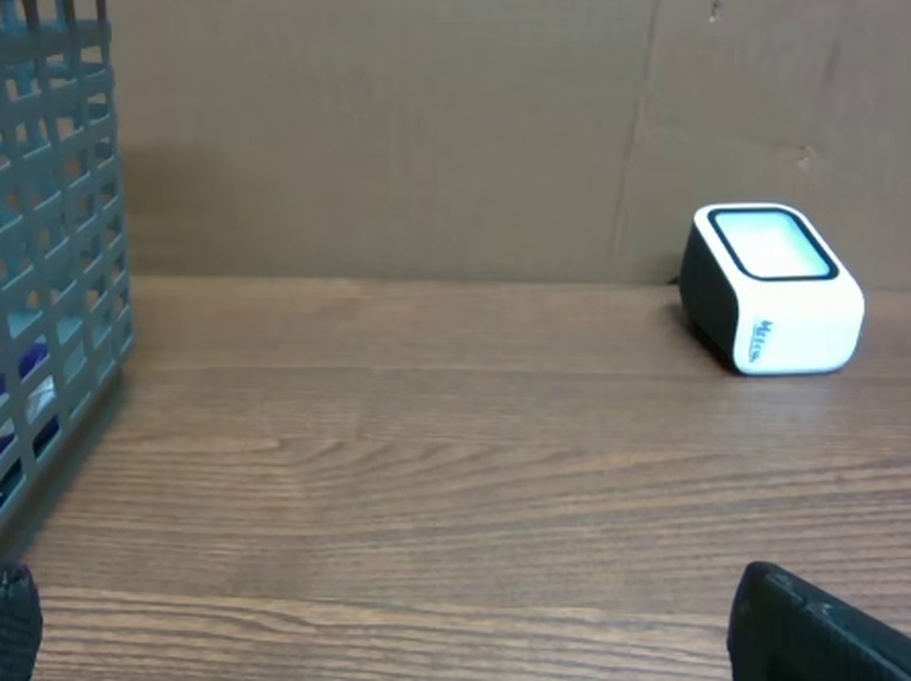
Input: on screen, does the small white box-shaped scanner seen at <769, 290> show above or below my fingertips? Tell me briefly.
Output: The small white box-shaped scanner seen at <769, 290> appears above the fingertips in the image.
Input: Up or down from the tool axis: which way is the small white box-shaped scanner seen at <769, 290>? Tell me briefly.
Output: Move down.
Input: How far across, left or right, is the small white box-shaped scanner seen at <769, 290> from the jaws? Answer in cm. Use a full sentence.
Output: Measured left/right from the fingertips, the small white box-shaped scanner seen at <769, 290> sits 26.7 cm to the right.
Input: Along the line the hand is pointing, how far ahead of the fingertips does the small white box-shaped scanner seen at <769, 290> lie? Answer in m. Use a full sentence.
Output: The along-axis distance from the fingertips to the small white box-shaped scanner seen at <769, 290> works out to 0.350 m.
